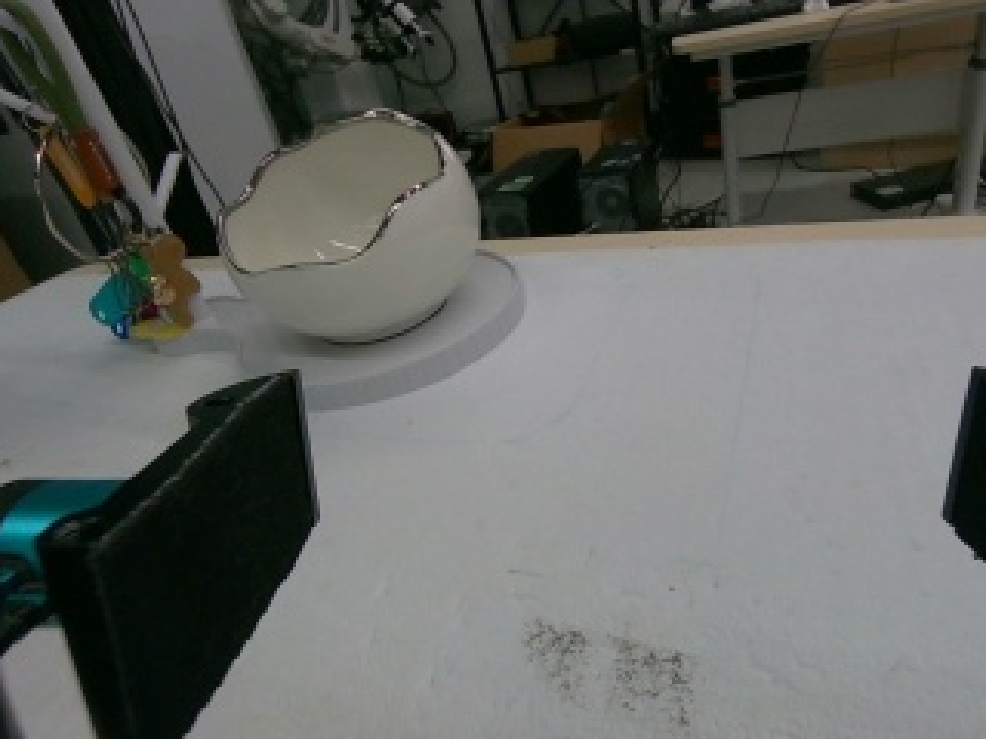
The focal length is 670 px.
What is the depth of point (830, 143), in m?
1.713
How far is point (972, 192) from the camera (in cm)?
168.3
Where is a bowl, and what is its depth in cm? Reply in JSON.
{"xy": [343, 232], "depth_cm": 39.9}
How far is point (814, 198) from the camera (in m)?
2.161
